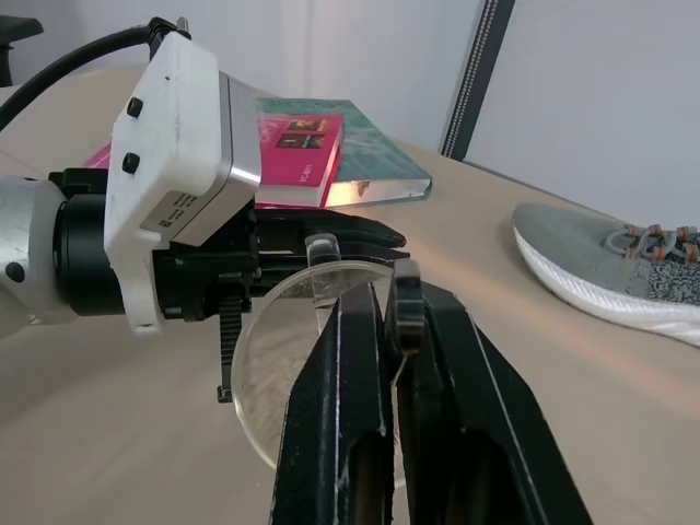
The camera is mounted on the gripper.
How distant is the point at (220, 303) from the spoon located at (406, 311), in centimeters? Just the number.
12.6
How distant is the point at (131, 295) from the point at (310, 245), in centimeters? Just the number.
7.3
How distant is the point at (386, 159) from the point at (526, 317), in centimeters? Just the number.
23.7
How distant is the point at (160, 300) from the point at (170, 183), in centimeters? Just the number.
6.7
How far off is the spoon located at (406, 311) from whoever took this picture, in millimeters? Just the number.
65
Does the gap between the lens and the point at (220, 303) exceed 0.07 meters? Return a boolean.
true
